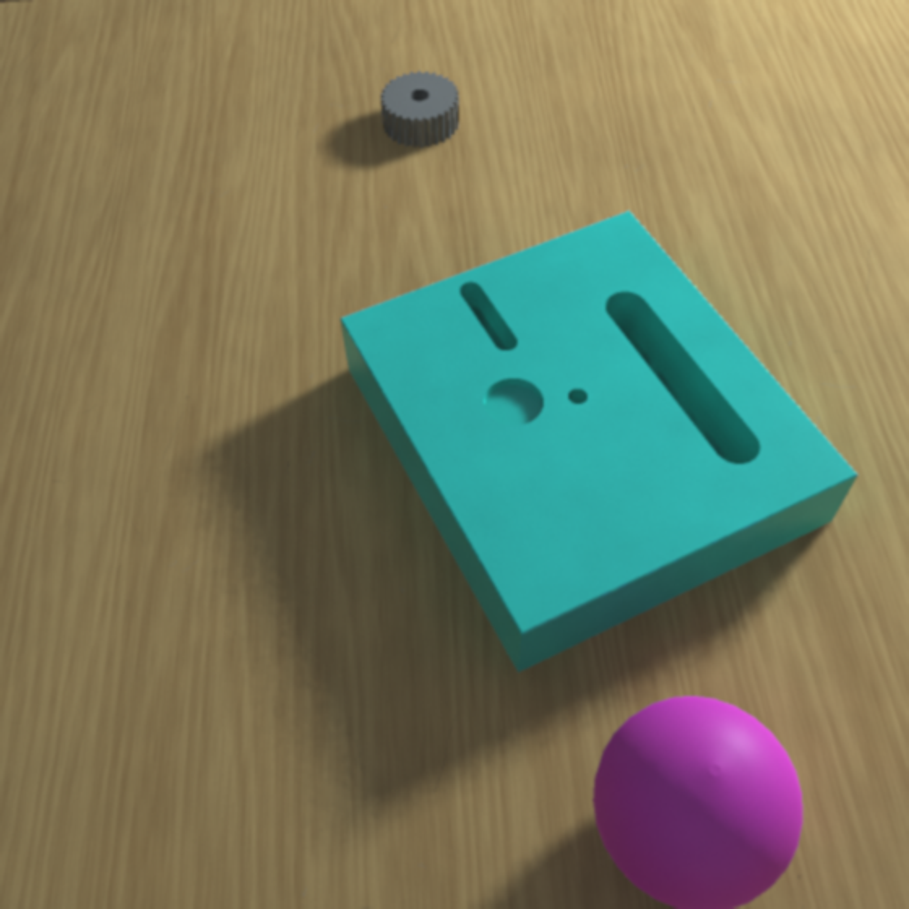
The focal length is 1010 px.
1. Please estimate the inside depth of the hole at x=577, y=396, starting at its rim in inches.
0.2 inches
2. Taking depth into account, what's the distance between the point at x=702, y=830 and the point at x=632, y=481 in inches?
4.7 inches
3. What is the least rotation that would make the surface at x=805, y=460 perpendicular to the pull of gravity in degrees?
0 degrees
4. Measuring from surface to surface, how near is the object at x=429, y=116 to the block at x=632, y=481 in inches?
4.2 inches
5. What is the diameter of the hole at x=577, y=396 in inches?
0.3 inches
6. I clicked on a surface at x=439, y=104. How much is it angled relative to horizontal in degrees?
2 degrees
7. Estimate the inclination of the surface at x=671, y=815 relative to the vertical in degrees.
55 degrees
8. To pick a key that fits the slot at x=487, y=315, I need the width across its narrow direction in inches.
0.4 inches
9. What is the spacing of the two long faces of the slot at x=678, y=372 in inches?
0.6 inches
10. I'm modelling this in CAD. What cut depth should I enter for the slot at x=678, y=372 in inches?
1.0 inches
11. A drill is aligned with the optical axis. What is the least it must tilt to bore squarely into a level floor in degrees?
34 degrees
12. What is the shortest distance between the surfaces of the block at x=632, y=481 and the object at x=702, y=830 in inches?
1.5 inches
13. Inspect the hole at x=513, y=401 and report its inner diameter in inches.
0.8 inches
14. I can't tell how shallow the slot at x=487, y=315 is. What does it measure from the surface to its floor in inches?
0.6 inches
